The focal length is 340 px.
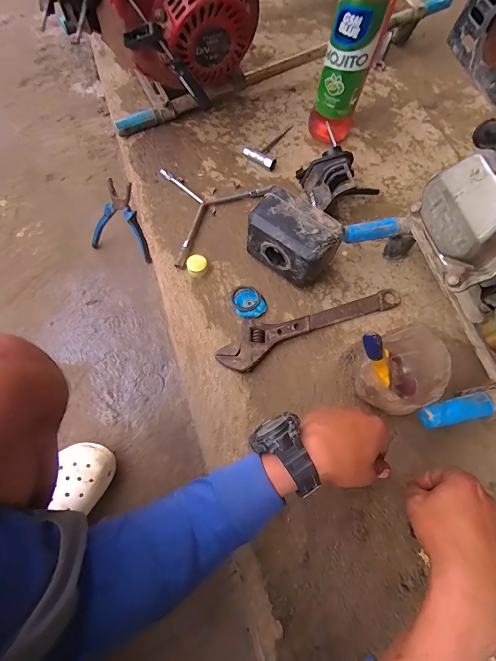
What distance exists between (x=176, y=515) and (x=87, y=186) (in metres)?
0.859

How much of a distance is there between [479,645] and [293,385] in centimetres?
29.1

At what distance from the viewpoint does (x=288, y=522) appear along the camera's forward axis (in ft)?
1.371

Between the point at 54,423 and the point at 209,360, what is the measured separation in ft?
0.690

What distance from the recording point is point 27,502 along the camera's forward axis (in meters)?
0.298

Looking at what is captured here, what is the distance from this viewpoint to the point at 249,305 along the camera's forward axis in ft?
1.682

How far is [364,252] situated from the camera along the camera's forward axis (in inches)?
22.40

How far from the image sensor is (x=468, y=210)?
255mm

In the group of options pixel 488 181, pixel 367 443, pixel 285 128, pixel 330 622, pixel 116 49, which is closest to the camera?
pixel 488 181

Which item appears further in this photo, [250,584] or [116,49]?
[116,49]

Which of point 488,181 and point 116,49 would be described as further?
point 116,49

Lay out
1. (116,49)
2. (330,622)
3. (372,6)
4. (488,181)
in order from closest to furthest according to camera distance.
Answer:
(488,181) < (330,622) < (372,6) < (116,49)

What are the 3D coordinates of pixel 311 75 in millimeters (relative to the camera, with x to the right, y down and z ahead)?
(140, -569, 733)

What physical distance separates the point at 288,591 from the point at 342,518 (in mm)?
101

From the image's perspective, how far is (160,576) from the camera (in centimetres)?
29.9

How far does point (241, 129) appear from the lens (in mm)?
656

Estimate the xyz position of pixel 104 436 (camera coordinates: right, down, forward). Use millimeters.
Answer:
(-277, 202, 651)

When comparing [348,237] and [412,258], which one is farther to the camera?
[412,258]

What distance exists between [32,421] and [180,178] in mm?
470

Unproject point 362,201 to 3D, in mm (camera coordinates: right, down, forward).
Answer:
(209, -237, 612)

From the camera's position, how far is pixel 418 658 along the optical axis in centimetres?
24.9

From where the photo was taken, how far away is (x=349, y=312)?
51.8 cm

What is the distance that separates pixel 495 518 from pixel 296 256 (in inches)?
13.40
